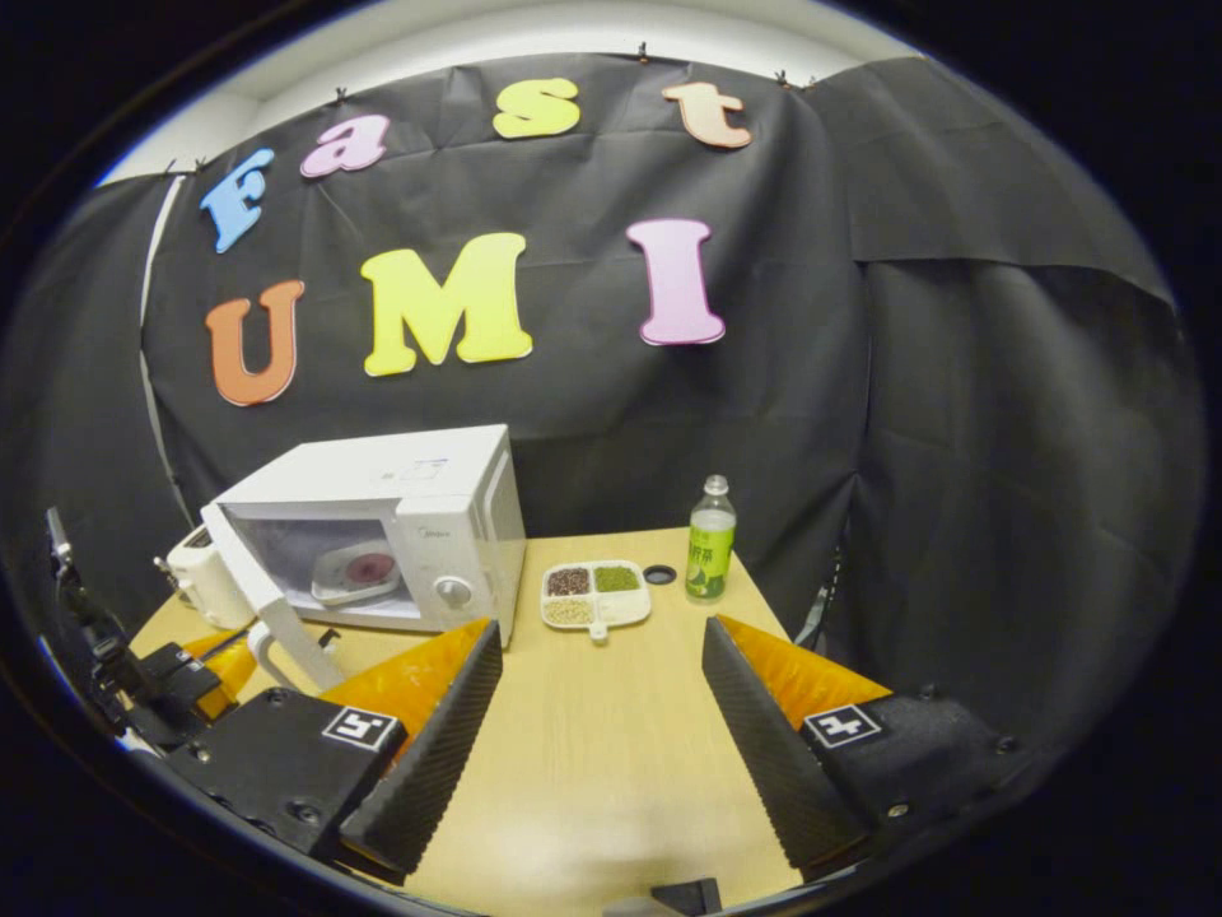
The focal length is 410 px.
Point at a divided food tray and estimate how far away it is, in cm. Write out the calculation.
Position in the image: (579, 606)
Opposite edges: (542, 603), (650, 596)
Apparent size = sqrt((650 - 542)^2 + (603 - 596)^2) = 108 px
Physical size: about 16.1 cm
Depth = focal length * physical size / apparent size = 410 * 16.1 / 108 = 61.1 cm
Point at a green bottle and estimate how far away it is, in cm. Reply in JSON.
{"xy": [716, 513], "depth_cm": 51.9}
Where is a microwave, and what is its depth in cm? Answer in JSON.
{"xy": [364, 536], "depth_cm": 59.9}
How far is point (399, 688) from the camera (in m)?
0.088
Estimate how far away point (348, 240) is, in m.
0.634
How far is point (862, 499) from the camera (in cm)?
86.3
